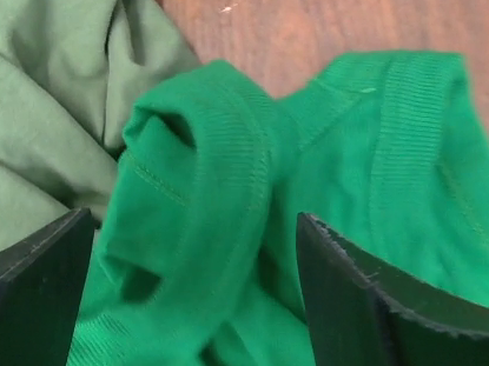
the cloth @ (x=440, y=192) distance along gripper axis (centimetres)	2.1
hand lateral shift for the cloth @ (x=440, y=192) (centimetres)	right 9.2
